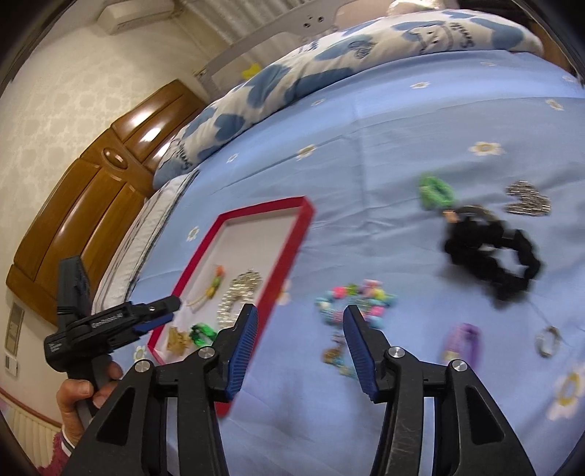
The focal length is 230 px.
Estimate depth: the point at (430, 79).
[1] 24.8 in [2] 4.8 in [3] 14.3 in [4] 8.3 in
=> [3] 14.3 in
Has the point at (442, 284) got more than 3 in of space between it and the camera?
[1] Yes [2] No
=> [1] Yes
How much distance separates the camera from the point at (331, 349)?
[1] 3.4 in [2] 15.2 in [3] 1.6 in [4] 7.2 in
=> [4] 7.2 in
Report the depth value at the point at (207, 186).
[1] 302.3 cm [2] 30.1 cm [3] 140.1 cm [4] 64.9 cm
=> [4] 64.9 cm
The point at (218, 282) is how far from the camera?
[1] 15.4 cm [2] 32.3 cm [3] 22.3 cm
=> [2] 32.3 cm
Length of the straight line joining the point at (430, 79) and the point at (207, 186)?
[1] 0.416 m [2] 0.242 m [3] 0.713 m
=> [3] 0.713 m
